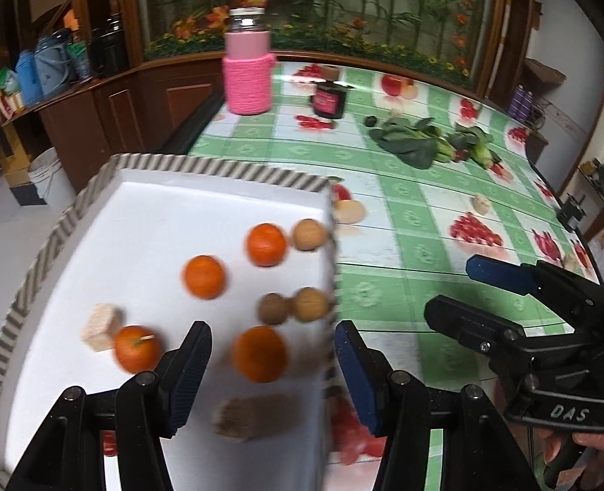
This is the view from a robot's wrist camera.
**Question:** So which is further, the white tray near [148, 217] or the green checked fruit-print tablecloth near [406, 217]?
**Answer:** the green checked fruit-print tablecloth

**Question:** How far is it from the brown block near [233, 418] over to the pale biscuit block near [100, 332]?
**Answer:** 0.099m

**Question:** how much farther is the dark candle jar near [330, 100] compared to the pink-sleeved jar near [247, 69]
**Answer:** 0.059m

**Question:** I'm trying to figure out how much farther back the surface at [342, 255] is than the surface at [102, 382]. Any idea?
**Answer:** 0.109m

